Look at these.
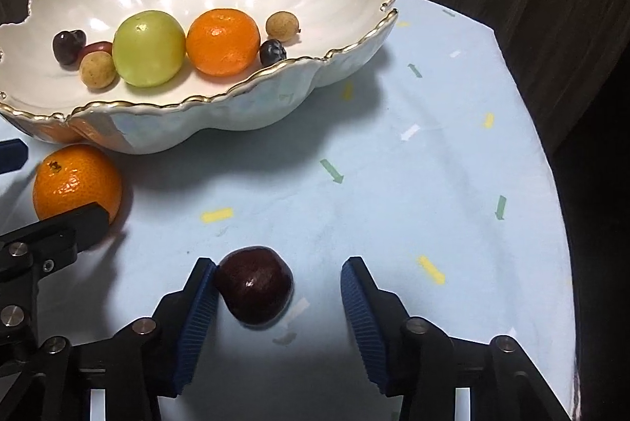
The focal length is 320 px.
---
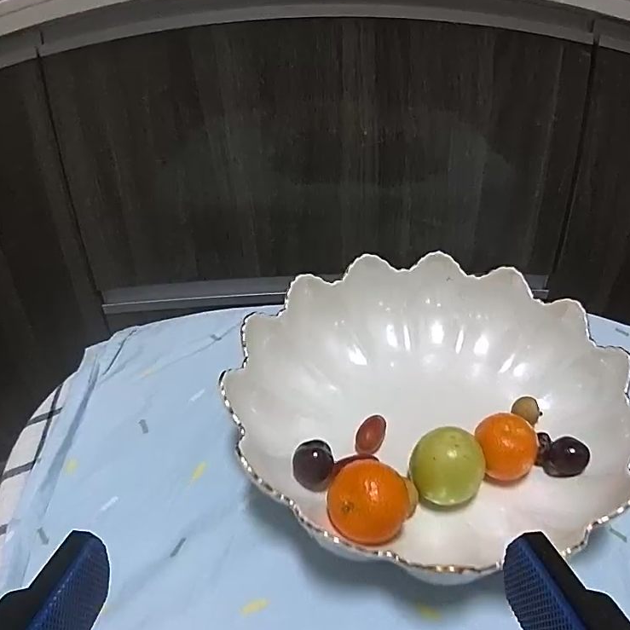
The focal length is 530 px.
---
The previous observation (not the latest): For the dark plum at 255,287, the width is 1.1 inches.
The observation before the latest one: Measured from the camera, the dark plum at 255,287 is 4.2 inches away.
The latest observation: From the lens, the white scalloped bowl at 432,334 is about 16.8 inches away.
